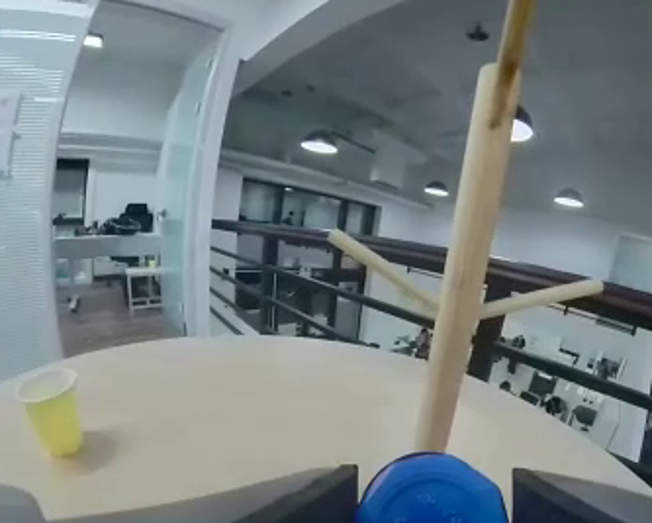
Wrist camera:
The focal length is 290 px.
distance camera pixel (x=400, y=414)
14.7 inches
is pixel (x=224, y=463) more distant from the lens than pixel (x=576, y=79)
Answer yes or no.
no
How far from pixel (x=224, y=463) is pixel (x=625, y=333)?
242.6 inches
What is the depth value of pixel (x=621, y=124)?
102.7 inches
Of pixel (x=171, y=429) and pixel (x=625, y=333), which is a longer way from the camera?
pixel (x=625, y=333)
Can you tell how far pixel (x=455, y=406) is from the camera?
5.1 inches
